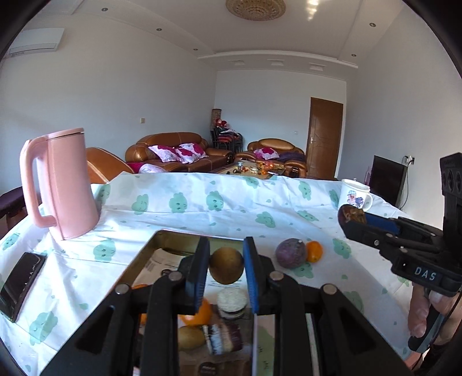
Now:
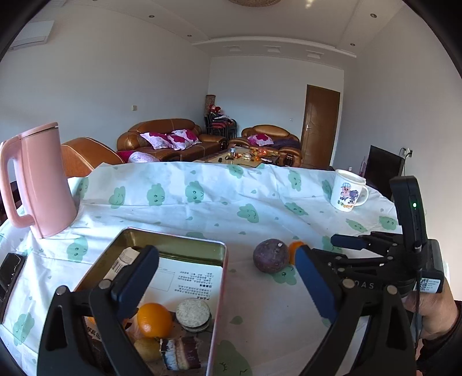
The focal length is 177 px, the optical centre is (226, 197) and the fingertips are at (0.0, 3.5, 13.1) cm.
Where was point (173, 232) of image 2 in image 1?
[203, 234]
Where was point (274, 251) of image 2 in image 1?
[295, 247]
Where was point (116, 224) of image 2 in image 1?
[144, 228]
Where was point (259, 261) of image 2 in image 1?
[281, 257]
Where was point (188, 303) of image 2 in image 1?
[226, 292]
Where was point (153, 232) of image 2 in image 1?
[187, 233]
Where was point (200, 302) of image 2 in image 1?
[237, 290]
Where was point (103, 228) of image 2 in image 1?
[131, 232]
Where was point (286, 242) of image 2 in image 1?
[303, 241]
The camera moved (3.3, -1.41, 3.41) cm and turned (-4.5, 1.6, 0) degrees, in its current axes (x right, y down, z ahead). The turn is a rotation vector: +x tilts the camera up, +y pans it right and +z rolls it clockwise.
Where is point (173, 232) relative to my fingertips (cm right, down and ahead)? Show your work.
In image 1: (203, 234)
Lens distortion: too large to triangulate
Depth ≈ 28.1 cm
Right of the camera ≈ -8.8 cm
Down from the camera ≈ 5.7 cm
From the fingertips = (right, down, depth) − fingertips = (-8.8, 5.7, 28.1) − (0.0, 3.5, 13.1) = (-8.8, 2.2, 15.0) cm
Between the fingers? no
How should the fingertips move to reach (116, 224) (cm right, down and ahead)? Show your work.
In image 1: (144, 228)
Lens distortion: too large to triangulate
Depth ≈ 27.6 cm
Right of the camera ≈ -20.0 cm
Down from the camera ≈ 4.8 cm
From the fingertips = (right, down, depth) − fingertips = (-20.0, 4.8, 27.6) − (0.0, 3.5, 13.1) = (-20.0, 1.3, 14.5) cm
Between the fingers? no
